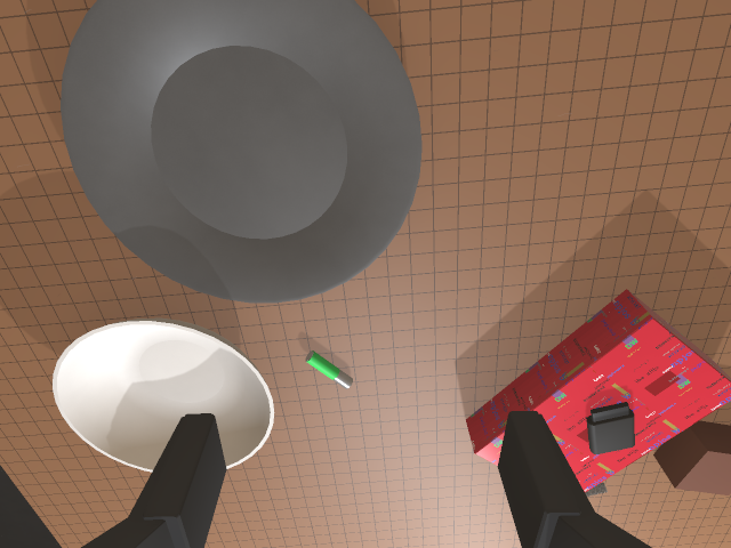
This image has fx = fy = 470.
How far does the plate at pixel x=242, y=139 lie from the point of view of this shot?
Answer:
29.1 cm.
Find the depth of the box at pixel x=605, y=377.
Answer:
35.3 cm.
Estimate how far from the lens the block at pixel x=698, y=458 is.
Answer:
40.8 cm.
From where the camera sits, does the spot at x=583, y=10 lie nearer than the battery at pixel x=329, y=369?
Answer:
Yep.
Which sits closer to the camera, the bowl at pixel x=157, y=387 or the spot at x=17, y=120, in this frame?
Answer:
The spot at x=17, y=120.
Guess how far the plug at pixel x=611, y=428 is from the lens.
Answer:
36.7 cm.
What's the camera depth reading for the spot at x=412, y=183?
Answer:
29.5 cm.
